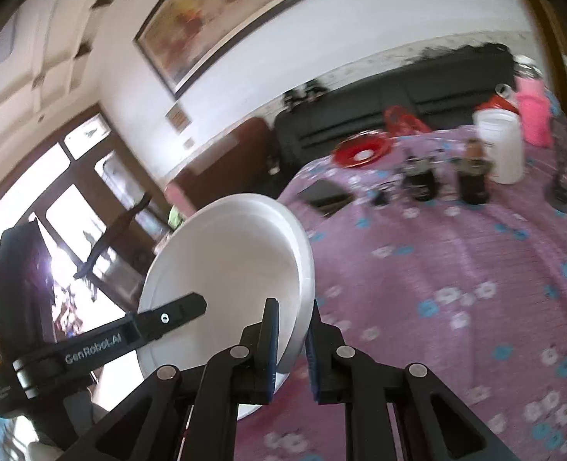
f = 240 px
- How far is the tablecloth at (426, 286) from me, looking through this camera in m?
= 0.24
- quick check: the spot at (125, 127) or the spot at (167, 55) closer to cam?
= spot at (167, 55)
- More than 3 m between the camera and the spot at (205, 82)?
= no
